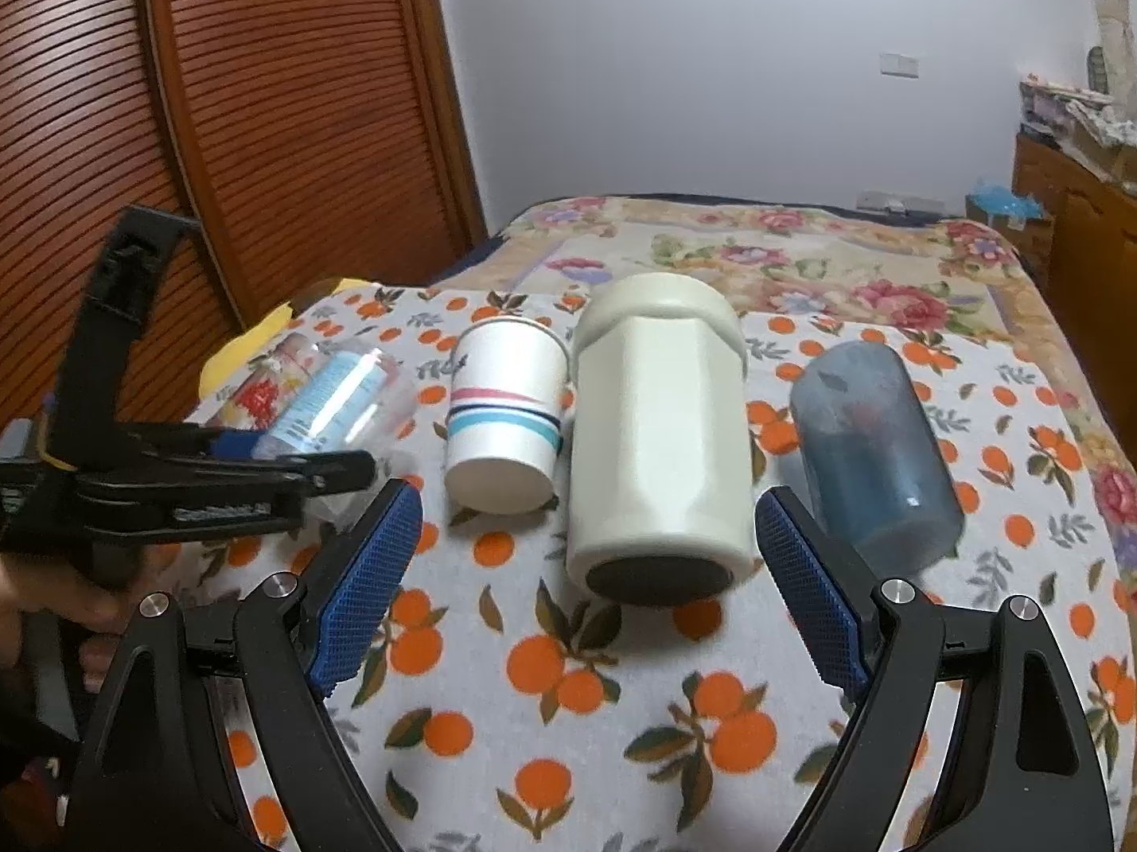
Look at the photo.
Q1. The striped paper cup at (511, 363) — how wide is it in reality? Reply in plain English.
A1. In reality, the striped paper cup at (511, 363) is 2.1 inches wide.

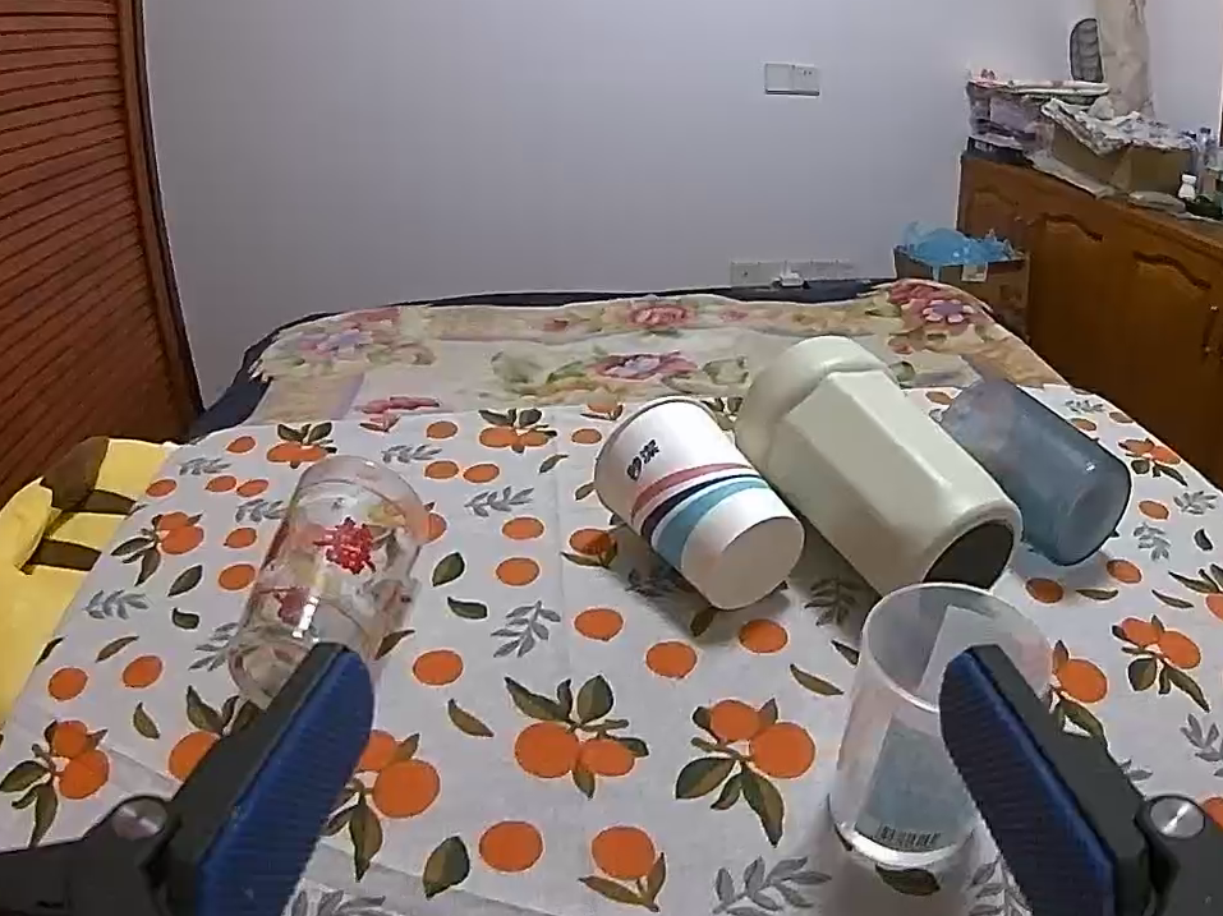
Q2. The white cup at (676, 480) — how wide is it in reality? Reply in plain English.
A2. In reality, the white cup at (676, 480) is 2.2 inches wide.

